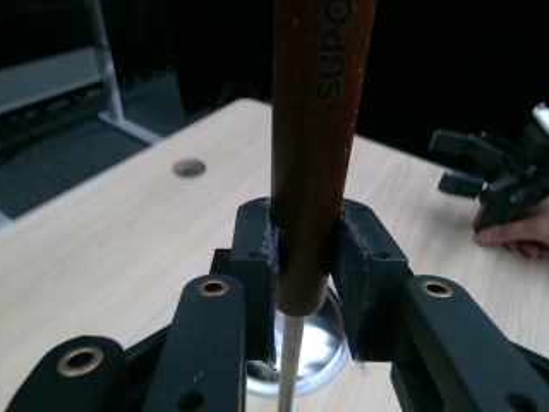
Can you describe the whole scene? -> A black gripper holds a dark reddish-brown wooden handle with a metal shaft upright over a pale wood-grain table. A shiny round metal object sits on the table behind the shaft, and a hand is next to a black device on the right. The background is dark, with a light-coloured metal leg standing on the floor at the upper left.
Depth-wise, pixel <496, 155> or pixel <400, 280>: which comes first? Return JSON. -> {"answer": "pixel <400, 280>"}
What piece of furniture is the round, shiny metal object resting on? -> Table
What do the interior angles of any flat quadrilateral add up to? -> They add up to 360 degrees.
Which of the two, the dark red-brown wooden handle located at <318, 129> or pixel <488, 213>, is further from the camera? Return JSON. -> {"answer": "pixel <488, 213>"}
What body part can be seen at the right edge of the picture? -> It is part of a person's hand.
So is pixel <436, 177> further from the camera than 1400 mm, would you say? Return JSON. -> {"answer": false}
